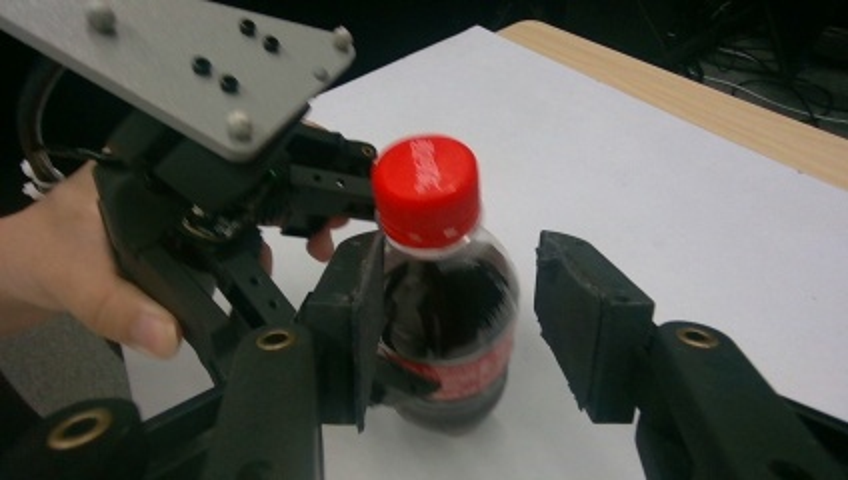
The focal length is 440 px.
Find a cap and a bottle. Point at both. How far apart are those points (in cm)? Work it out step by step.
Cap: pixel (427, 189), depth ≈ 11.8 cm
Bottle: pixel (447, 291), depth ≈ 13.7 cm
Difference across the image ≈ 3.1 cm
Depth difference = 13.7 − 11.8 = 1.9 cm
Distance = √(difference across the image² + depth difference²) = √(3.1² + 1.9²) = 3.6 cm
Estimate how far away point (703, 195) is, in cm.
33.8
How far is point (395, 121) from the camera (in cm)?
45.1
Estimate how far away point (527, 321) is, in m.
0.284
